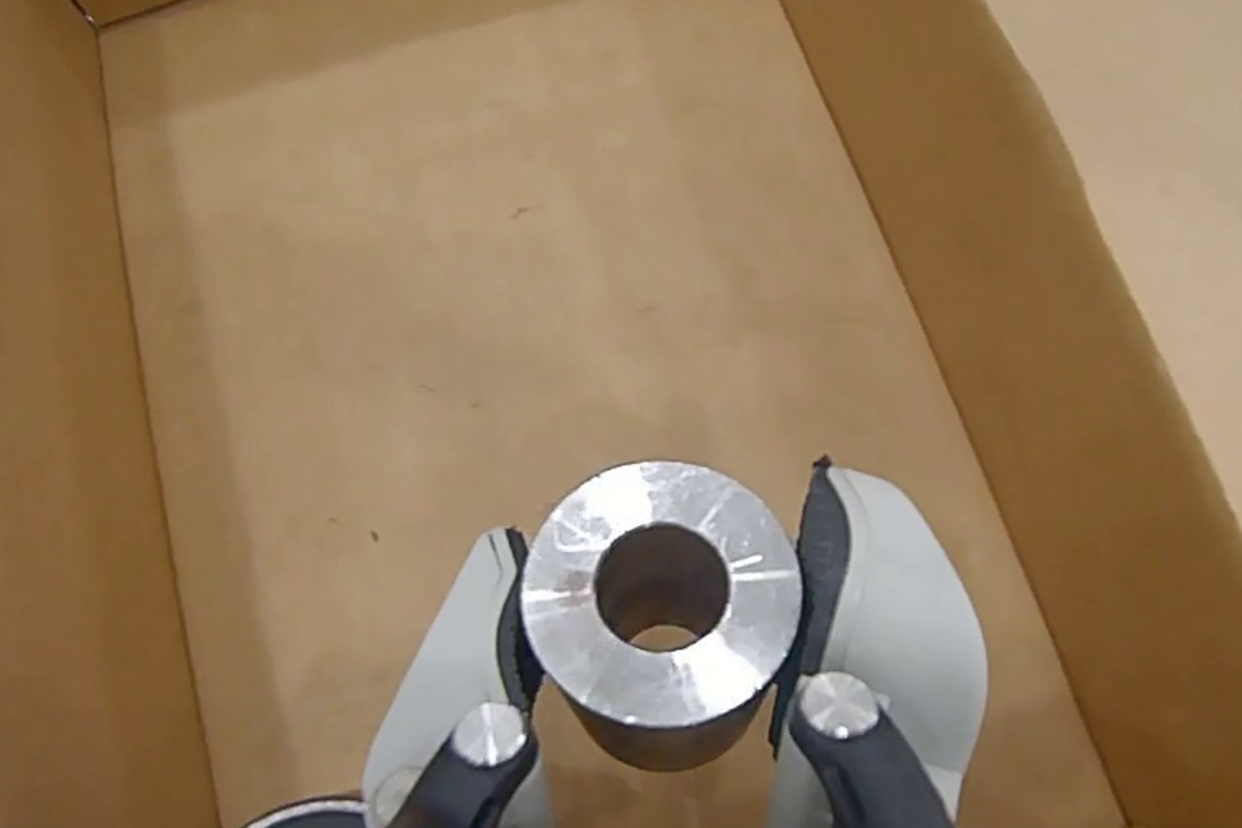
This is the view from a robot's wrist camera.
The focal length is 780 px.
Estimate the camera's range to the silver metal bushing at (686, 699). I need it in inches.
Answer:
4.0 in.
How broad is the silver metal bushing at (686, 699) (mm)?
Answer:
37 mm.
